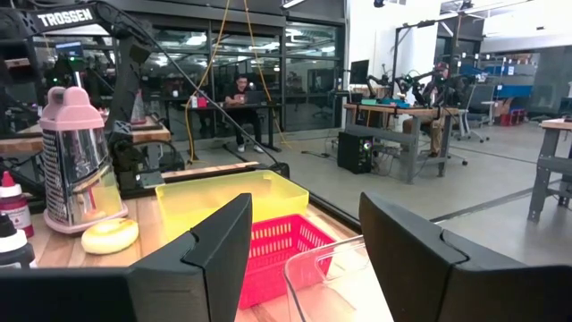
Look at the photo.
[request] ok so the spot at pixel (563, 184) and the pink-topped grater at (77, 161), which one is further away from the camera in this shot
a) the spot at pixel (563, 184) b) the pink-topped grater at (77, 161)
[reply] a
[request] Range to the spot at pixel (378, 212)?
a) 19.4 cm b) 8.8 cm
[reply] b
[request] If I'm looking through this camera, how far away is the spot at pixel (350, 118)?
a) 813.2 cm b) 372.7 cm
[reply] b
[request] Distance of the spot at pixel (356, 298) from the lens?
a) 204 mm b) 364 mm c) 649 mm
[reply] b
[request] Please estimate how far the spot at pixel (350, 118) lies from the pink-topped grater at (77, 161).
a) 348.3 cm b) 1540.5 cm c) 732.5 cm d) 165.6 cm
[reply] a
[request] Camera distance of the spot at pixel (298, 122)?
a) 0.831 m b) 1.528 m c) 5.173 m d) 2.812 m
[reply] c
